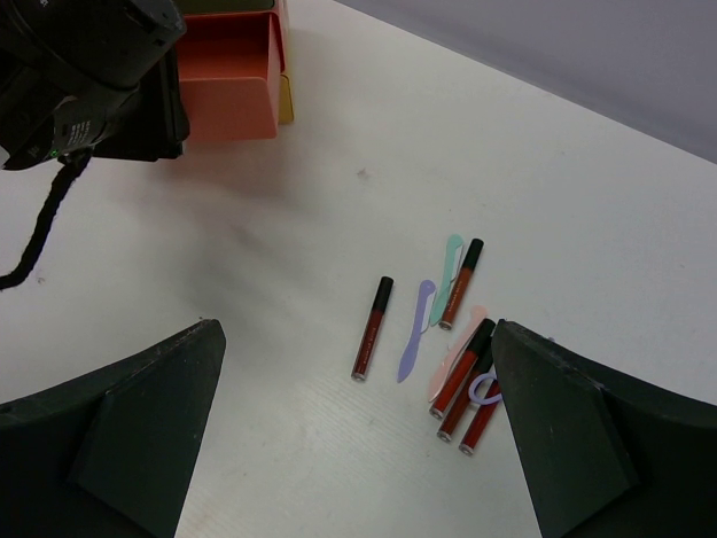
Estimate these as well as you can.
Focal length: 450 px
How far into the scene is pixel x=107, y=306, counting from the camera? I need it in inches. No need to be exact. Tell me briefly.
Pixel x=107, y=306 sits 17in from the camera.
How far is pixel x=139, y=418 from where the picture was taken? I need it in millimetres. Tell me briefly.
In camera coordinates, pixel x=139, y=418 has a depth of 94mm.
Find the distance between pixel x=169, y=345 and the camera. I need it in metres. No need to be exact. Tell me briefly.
Pixel x=169, y=345 appears at a camera distance of 0.12m.
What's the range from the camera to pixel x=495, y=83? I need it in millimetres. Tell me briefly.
Pixel x=495, y=83 sits 592mm from the camera.
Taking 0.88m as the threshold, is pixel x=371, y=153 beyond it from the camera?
no
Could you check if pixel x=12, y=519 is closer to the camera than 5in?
yes
